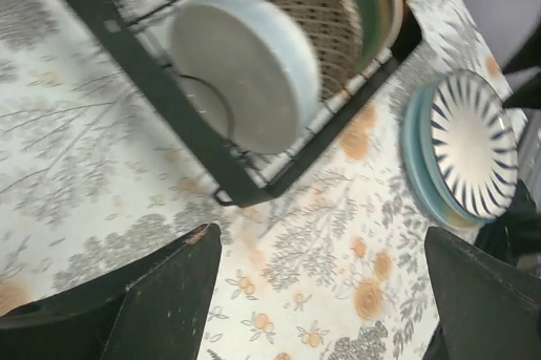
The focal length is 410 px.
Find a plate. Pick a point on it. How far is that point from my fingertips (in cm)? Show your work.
Where the fingertips would meet: at (322, 234), depth ≈ 14.9 cm
Plate: at (467, 141), depth ≈ 55.0 cm
Ahead = object depth − fingertip depth = 55.0 − 14.9 = 40.1 cm
Right of the fingertips ≈ 19.1 cm
Down from the fingertips ≈ -7.6 cm
Distance = √(ahead² + right² + down²) = √(40.1² + 19.1² + (-7.6)²) = 45.1 cm
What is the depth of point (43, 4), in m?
0.287
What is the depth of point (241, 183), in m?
0.297
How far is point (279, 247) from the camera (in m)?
0.375
